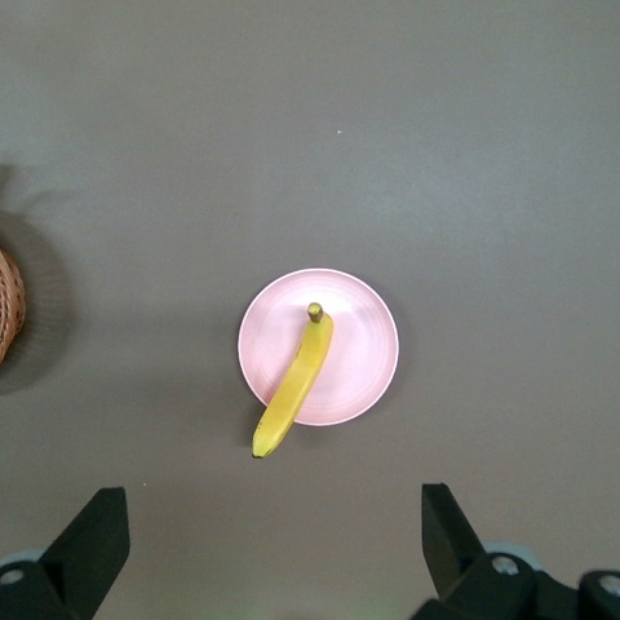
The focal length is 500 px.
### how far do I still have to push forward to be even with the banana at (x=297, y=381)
42.7 centimeters.

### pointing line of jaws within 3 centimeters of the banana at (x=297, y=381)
No.

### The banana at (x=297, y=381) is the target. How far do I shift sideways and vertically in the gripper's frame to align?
0.2 centimeters right / 7.3 centimeters down.

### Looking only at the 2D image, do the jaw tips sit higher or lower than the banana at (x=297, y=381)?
Lower.

